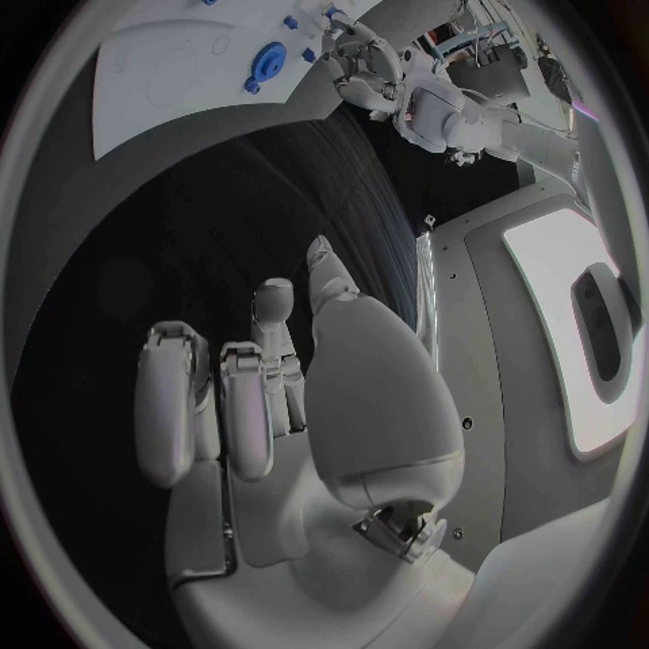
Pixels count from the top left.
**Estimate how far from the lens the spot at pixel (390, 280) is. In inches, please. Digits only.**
53.3

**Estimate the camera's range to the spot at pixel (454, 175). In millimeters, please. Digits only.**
1848

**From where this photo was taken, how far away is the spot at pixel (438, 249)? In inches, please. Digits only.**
87.1

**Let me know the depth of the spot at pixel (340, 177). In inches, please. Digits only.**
43.3

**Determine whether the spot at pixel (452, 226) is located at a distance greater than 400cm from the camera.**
No

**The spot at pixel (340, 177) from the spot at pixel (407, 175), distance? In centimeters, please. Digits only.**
181.7

